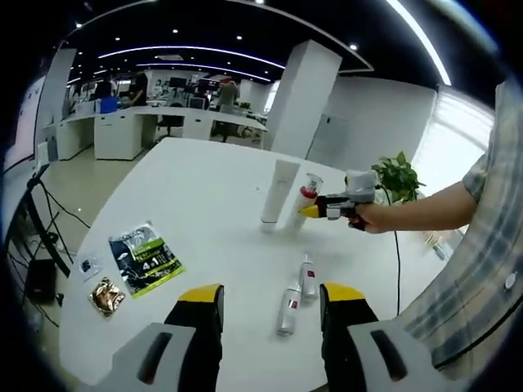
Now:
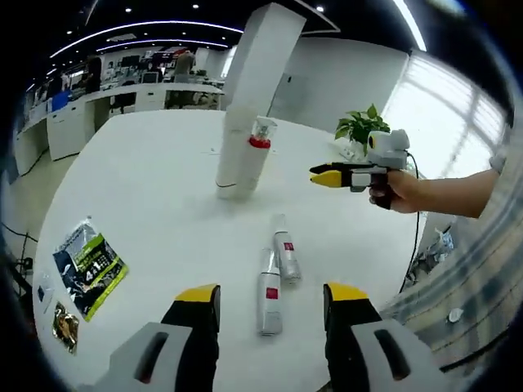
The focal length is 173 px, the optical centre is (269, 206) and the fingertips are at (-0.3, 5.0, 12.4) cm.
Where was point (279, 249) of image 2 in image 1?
[303, 275]
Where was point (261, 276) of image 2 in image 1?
[287, 292]
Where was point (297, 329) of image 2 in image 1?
[309, 334]
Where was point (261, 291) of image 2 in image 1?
[284, 302]
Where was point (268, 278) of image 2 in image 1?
[291, 293]
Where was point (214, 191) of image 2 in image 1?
[258, 224]
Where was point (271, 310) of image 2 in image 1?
[289, 316]
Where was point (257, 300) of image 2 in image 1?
[280, 309]
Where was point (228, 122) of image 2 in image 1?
[277, 173]
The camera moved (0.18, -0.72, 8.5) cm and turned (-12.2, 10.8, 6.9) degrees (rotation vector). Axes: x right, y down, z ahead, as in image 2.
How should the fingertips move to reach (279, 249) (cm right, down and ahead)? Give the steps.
Match in image 1: (303, 275)
Lens distortion: too large to triangulate
Depth by eye ≈ 26.3 cm
Right of the camera = (x - centre x) * depth / focal length = (279 - 269) * 26.3 / 173 = 1.5 cm
Down from the camera = (y - centre y) * depth / focal length = (249 - 206) * 26.3 / 173 = 6.5 cm
From the fingertips = (right, down, depth) - fingertips = (1.5, 6.5, 26.3) - (-0.3, 5.0, 12.4) = (1.8, 1.5, 13.9) cm
Between the fingers? no
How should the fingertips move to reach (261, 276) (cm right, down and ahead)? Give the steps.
Match in image 1: (287, 292)
Lens distortion: too large to triangulate
Depth by eye ≈ 21.5 cm
Right of the camera ≈ -1.0 cm
Down from the camera ≈ 9.1 cm
From the fingertips = (right, down, depth) - fingertips = (-1.0, 9.1, 21.5) - (-0.3, 5.0, 12.4) = (-0.7, 4.1, 9.1) cm
Between the fingers? no
